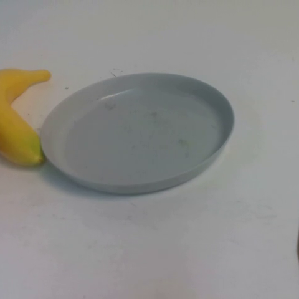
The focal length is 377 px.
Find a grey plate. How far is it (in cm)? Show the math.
Position in the image: (138, 133)
Endpoints: (44, 151), (234, 116)
Size in pixels = sqrt((234 - 44)^2 + (151 - 116)^2) = 193 px
True size ≈ 19.3 cm
Depth = focal length * true size / size in pixels = 377 * 19.3 / 193 = 37.7 cm
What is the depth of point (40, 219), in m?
0.316
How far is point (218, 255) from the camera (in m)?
0.283
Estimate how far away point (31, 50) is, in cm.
56.4
